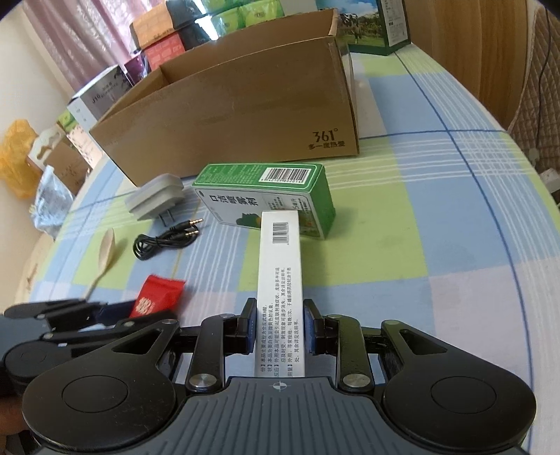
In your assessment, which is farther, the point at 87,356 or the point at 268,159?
the point at 268,159

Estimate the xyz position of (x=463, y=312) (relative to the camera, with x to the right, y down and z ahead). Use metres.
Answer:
(0.124, 0.047, 0.140)

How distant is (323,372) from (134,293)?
0.208 m

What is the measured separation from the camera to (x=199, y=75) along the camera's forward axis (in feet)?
0.638

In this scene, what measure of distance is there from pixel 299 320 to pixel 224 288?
10.4 centimetres

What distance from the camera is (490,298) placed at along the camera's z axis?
13.6 centimetres

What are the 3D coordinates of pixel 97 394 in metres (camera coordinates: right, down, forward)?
(-0.043, 0.036, 0.043)

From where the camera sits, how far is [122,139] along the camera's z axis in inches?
10.93

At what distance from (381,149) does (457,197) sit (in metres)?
0.096

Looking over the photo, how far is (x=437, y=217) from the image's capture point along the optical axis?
0.187m

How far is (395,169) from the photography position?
0.229m

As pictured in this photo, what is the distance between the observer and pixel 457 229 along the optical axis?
0.572 ft

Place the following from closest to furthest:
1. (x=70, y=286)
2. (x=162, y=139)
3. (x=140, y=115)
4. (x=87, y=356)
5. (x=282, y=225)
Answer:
(x=87, y=356) → (x=282, y=225) → (x=140, y=115) → (x=162, y=139) → (x=70, y=286)

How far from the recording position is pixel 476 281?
14.7 cm

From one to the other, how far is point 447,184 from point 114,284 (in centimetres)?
37.0

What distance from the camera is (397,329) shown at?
0.265 ft

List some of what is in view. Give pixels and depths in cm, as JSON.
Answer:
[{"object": "long white medicine box", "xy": [280, 280], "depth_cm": 14.1}]

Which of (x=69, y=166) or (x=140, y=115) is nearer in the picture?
(x=140, y=115)
